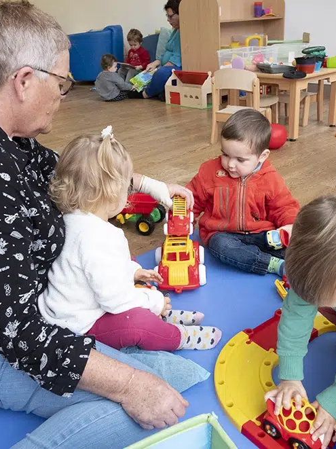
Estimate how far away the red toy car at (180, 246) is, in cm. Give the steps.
Edges: (174, 196), (184, 290)
True span ≈ 30.2 cm
Span in pixels = √((184 - 174)² + (290 - 196)²) = 95 px
Focal length ≈ 470 px
Depth = focal length × true span / span in pixels = 470 × 30.2 / 95 = 149.4 cm
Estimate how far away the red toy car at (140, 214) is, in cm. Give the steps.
Edges: (128, 196), (164, 219)
True span ≈ 17.8 cm
Span in pixels = √((164 - 128)² + (219 - 196)²) = 43 px
Depth = focal length × true span / span in pixels = 470 × 17.8 / 43 = 194.6 cm
